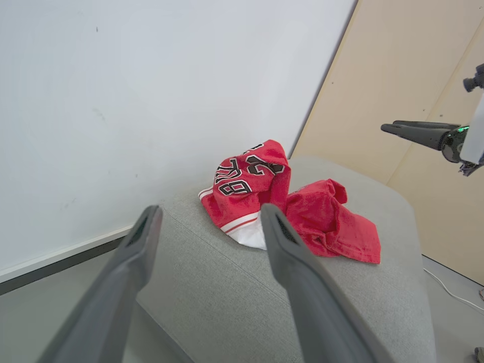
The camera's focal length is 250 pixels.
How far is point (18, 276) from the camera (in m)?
0.566
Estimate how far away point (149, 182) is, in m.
0.777
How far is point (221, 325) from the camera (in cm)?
39.2
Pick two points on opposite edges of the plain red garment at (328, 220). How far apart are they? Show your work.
Real span ≈ 16.5 cm
Edge pixels: (302, 188), (362, 261)
Apparent span = √((362 - 302)² + (261 - 188)²) = 94 px
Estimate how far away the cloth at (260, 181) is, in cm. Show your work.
Real span ≈ 17.6 cm
Edge pixels: (224, 231), (283, 150)
Apparent span = √((283 - 224)² + (231 - 150)²) = 100 px
Depth = focal length · real span / apparent span = 250 · 17.6 / 100 = 44.0 cm
